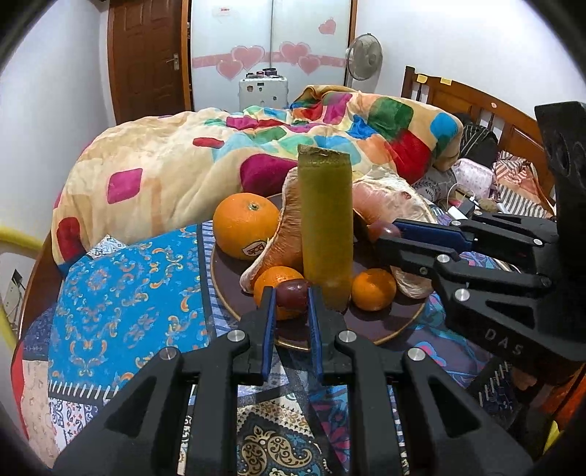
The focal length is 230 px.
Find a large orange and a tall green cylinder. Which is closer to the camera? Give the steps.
Large orange: pixel (245, 219), depth ≈ 17.4 cm
Tall green cylinder: pixel (324, 172), depth ≈ 11.7 cm
Compare the depths: 11.7 < 17.4
Closer to the camera: tall green cylinder
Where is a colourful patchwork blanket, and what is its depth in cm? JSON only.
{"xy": [149, 177], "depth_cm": 38.7}
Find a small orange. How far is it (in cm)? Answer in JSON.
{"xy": [373, 286], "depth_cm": 14.6}
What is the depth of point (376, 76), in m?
1.482
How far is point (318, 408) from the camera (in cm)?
11.1
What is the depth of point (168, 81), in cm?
168.0
